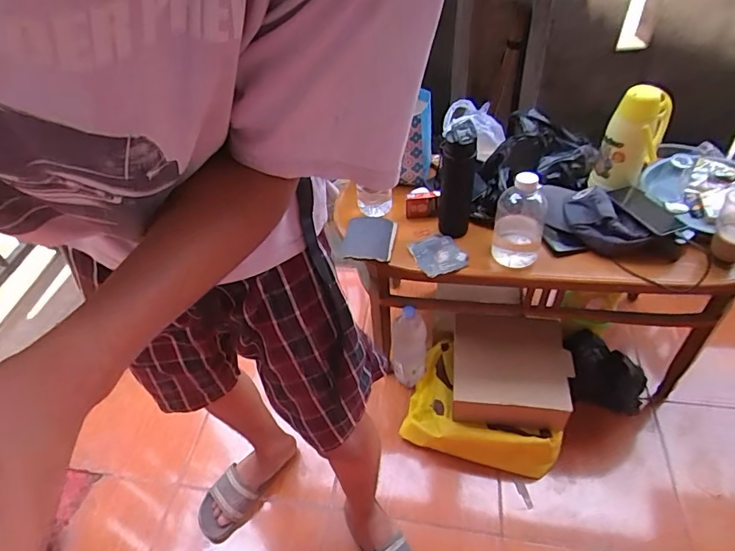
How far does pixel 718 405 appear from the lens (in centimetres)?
134.4

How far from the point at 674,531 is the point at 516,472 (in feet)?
1.28

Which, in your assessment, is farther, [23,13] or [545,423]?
[545,423]

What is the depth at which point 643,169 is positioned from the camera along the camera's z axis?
118.4cm

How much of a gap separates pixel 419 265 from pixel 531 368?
17.75 inches

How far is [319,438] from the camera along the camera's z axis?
2.342 ft

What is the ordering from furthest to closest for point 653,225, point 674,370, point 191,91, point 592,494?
point 674,370
point 592,494
point 653,225
point 191,91

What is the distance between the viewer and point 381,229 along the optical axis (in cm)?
113.7

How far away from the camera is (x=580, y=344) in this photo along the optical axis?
4.571ft

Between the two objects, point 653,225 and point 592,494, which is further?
point 592,494

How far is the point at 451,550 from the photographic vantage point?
3.706ft

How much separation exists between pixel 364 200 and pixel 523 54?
32.02 inches

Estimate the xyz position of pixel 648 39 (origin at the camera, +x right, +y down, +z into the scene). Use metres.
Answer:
(1.100, -0.927, 1.898)

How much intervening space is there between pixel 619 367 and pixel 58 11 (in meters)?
1.40

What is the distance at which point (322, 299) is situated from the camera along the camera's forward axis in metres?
0.59

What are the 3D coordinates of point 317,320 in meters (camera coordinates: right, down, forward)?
(-0.063, 0.056, 0.598)

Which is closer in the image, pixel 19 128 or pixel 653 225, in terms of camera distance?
pixel 19 128

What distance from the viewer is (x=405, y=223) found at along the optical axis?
3.812 feet

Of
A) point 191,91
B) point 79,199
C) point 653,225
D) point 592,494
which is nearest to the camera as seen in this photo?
point 191,91

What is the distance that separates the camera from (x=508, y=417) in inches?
47.82

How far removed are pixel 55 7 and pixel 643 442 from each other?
5.054ft

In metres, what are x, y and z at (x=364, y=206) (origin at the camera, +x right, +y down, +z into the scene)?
(-0.010, -0.175, 1.215)

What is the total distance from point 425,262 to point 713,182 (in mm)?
769
